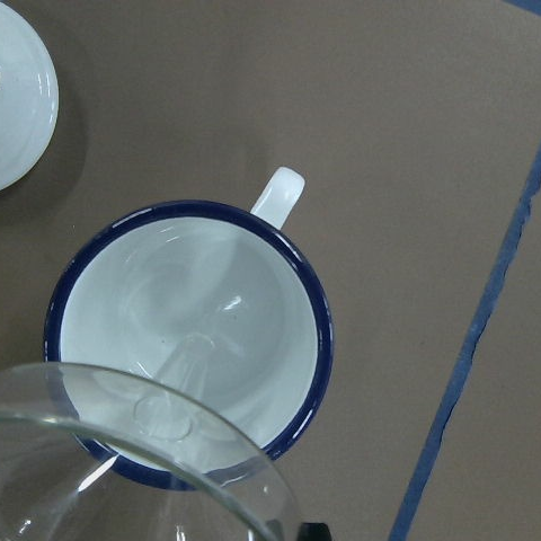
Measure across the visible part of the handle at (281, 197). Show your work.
True size ≈ 1.5 cm
Edges: (265, 187), (294, 205)
Apparent size = sqrt((294 - 265)^2 + (205 - 187)^2) = 34 px
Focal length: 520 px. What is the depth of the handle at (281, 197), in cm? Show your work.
Distance from the camera = focal length * true size / apparent size = 520 * 1.5 / 34 = 22.9 cm
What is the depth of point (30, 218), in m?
0.294
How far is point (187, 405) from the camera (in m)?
0.214
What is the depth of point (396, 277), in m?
0.302
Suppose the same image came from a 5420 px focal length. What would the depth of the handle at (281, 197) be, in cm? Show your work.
Distance from the camera = focal length * true size / apparent size = 5420 * 1.5 / 34 = 239.1 cm
